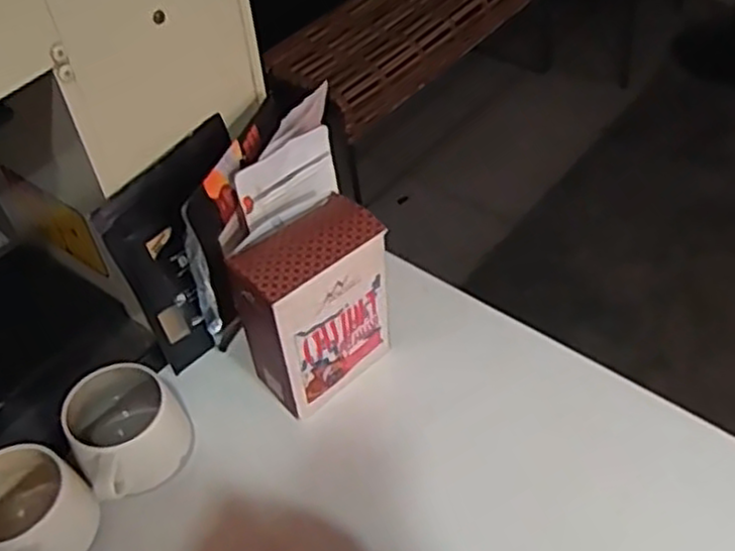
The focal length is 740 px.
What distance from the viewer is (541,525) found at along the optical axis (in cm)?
56.1

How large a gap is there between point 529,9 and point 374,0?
1.873ft

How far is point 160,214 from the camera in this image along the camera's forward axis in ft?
1.823

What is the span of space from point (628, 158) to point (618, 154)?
2.9 centimetres

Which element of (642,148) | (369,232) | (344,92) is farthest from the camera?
(642,148)

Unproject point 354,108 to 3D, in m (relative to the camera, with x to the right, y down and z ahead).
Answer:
(-0.029, -0.382, 1.698)

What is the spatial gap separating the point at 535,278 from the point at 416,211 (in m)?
0.396

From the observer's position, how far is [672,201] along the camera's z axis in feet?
6.429

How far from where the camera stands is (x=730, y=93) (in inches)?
83.93

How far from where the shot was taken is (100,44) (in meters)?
0.569

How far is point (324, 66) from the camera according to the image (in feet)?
5.753

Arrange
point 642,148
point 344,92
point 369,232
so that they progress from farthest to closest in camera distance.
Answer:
1. point 642,148
2. point 344,92
3. point 369,232

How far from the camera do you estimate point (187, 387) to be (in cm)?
65.5

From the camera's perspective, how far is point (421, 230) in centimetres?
208.2

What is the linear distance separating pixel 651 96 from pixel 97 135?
193.7 cm

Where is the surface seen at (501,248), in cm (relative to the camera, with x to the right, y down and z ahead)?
(34.9, -7.0, 193.6)

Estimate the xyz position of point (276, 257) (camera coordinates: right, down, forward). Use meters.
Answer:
(-0.066, -0.013, 0.536)

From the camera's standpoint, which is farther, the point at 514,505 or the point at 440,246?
the point at 440,246

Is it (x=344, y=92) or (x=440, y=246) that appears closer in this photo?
(x=344, y=92)

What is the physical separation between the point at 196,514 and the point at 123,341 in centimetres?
16.1

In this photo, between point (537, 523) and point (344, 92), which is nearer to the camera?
point (537, 523)

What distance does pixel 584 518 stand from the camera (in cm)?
56.5

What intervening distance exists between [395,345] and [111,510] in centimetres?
26.8
